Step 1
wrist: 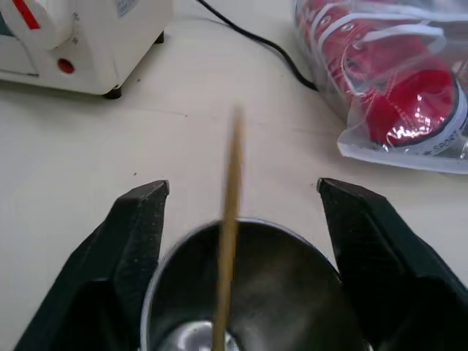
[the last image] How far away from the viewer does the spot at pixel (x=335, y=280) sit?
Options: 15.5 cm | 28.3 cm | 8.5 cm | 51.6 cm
8.5 cm

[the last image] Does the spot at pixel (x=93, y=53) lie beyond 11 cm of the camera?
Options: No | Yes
Yes

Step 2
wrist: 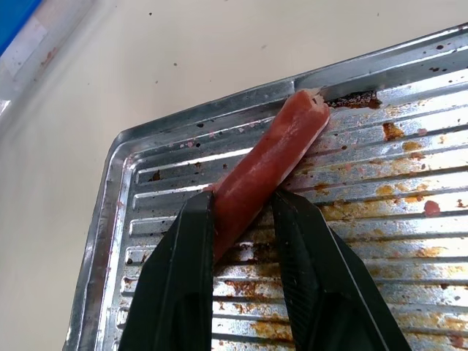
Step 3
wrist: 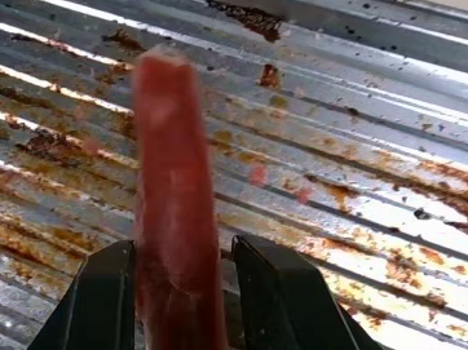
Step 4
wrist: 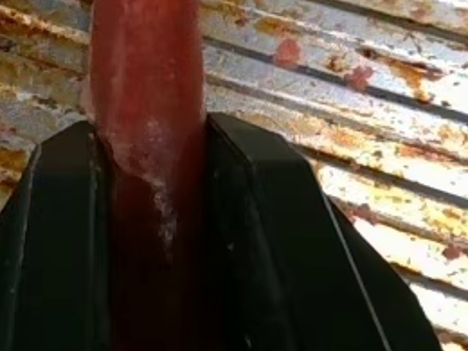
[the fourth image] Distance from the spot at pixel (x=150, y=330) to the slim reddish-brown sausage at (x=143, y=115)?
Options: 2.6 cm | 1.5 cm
2.6 cm

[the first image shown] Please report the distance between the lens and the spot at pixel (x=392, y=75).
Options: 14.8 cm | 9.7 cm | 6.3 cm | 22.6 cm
22.6 cm

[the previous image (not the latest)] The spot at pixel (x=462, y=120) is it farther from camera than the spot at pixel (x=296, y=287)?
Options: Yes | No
Yes

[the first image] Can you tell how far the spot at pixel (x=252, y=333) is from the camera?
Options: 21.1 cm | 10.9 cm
10.9 cm

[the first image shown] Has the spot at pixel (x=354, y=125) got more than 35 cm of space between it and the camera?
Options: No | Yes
No

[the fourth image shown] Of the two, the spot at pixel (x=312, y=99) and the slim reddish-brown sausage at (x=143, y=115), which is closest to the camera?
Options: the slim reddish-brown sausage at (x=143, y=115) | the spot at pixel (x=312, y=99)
the slim reddish-brown sausage at (x=143, y=115)

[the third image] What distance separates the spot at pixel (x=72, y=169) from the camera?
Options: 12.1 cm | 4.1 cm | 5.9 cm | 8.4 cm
12.1 cm

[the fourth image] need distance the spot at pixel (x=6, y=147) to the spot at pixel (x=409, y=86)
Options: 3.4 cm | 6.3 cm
6.3 cm

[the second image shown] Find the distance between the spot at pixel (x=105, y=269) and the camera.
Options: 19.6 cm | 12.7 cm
12.7 cm

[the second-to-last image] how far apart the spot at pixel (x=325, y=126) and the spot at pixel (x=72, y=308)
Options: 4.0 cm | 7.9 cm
7.9 cm

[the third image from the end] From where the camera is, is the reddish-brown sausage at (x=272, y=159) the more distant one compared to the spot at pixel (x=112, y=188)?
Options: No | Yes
No

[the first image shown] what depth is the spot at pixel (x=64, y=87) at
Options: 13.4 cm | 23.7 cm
23.7 cm

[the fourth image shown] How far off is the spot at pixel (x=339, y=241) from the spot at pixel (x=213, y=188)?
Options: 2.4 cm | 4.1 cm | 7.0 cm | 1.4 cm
2.4 cm

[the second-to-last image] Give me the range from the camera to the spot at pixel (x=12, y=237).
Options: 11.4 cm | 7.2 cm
11.4 cm

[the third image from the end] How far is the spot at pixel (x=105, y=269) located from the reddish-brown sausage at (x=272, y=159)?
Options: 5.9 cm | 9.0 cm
9.0 cm

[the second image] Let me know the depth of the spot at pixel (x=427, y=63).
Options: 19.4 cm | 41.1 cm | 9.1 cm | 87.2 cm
9.1 cm

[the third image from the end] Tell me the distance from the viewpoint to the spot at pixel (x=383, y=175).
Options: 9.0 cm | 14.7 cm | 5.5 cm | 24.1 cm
9.0 cm

